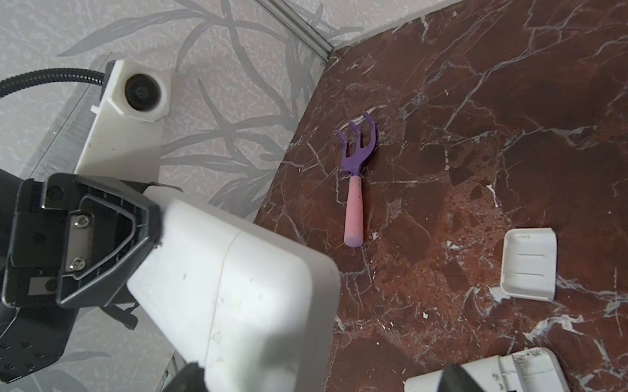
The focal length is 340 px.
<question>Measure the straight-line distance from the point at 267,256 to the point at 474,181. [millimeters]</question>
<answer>324</answer>
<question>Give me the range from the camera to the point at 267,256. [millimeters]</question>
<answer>105</answer>
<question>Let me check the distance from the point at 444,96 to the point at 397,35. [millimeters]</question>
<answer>216</answer>
